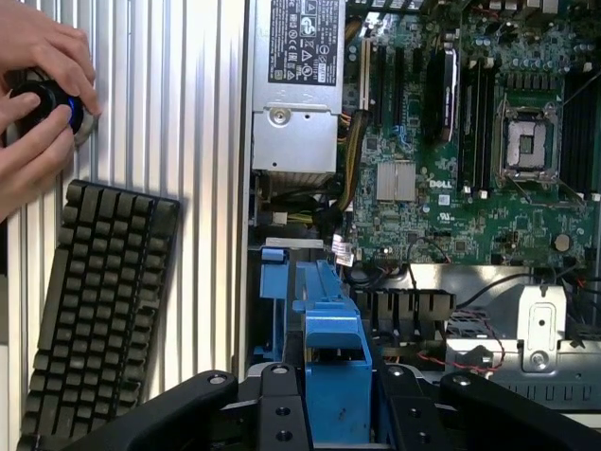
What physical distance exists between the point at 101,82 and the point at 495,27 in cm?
46.0

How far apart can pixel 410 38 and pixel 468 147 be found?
14.3 centimetres

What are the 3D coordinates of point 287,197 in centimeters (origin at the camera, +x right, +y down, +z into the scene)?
(-1.3, -2.7, 36.2)

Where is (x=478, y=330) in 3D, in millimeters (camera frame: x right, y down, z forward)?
(185, 109, 384)

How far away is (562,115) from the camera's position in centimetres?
43.8

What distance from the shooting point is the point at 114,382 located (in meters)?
0.414

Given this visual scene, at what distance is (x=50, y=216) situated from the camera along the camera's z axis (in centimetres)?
43.9

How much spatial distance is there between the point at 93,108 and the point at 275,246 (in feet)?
0.951

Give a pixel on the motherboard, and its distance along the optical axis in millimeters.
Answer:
[406, 215], 434 millimeters

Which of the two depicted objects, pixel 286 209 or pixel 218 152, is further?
pixel 218 152

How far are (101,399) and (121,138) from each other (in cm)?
30.1

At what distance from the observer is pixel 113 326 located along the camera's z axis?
411 mm

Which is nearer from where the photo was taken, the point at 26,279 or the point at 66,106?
the point at 66,106

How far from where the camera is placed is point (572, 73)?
432 millimetres

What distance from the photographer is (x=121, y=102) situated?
17.32 inches

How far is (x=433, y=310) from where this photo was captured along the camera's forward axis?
0.361 meters

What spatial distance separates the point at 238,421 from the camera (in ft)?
0.313

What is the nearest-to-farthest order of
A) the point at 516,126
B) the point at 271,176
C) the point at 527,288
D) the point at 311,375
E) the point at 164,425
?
1. the point at 164,425
2. the point at 311,375
3. the point at 271,176
4. the point at 527,288
5. the point at 516,126
